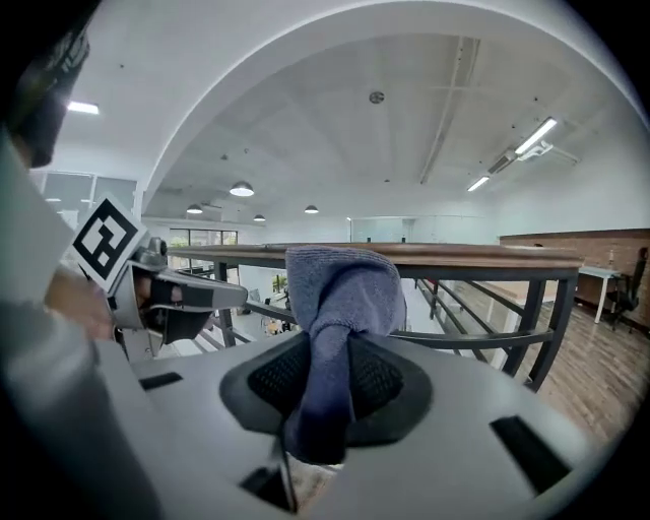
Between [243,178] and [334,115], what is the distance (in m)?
4.175

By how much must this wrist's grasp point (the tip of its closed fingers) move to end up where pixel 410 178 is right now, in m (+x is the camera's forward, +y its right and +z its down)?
(5.348, 3.563, -3.360)

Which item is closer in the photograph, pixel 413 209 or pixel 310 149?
pixel 310 149

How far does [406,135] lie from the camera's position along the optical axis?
9.974 ft

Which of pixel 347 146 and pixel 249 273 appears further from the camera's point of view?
pixel 249 273

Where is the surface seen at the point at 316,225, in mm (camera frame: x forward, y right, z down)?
(7733, -426, -1647)

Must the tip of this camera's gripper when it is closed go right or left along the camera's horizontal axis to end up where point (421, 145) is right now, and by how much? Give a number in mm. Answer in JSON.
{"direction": "right", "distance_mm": 2726}

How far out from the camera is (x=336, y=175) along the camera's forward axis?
5603 mm

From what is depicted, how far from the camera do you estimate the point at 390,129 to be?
2936 millimetres

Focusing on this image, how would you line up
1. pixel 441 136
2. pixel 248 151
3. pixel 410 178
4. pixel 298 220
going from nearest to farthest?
1. pixel 441 136
2. pixel 248 151
3. pixel 410 178
4. pixel 298 220

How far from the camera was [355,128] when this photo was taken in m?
3.057

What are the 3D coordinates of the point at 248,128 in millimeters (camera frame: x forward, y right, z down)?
(2779, -1811, -3081)

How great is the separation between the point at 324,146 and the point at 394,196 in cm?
359.1

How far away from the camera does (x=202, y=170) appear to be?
397.4 cm

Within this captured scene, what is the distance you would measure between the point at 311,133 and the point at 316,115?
24.84 inches

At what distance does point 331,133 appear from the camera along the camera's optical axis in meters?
3.279

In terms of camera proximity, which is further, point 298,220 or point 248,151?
point 298,220

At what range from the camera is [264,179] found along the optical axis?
18.070 feet

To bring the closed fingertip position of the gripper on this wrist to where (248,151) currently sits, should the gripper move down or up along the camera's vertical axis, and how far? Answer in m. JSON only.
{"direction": "up", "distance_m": 3.142}

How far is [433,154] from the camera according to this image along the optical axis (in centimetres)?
332.7

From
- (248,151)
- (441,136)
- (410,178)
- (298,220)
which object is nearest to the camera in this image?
(441,136)

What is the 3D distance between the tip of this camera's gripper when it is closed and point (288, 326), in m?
5.550

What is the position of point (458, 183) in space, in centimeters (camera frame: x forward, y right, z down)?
(450.0, 519.9, -291.3)

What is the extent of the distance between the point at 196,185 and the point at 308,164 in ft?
15.438

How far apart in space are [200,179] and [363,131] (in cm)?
581.6

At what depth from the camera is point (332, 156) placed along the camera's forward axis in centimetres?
435.1

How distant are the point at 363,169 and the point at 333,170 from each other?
107.8cm
